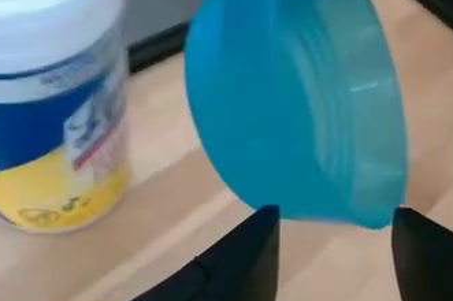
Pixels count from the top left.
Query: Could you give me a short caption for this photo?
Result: Tilted item above a wooden surface
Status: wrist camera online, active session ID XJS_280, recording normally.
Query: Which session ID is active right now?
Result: XJS_280
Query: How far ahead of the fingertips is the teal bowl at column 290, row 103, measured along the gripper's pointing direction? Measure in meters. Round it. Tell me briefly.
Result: Still 0.04 meters.
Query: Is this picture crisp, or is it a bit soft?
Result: Soft and somewhat blurry
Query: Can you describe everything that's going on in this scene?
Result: A translucent teal, bowl-like item is tilted on its side near two dark gripper fingers. To the left is a round container with a white top and a blue and yellow label. Beneath them is a light wood-look surface, with part of a dark-edged grey object at the top.
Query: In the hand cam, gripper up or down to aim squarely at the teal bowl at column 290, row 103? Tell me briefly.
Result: Up, in the camera frame.
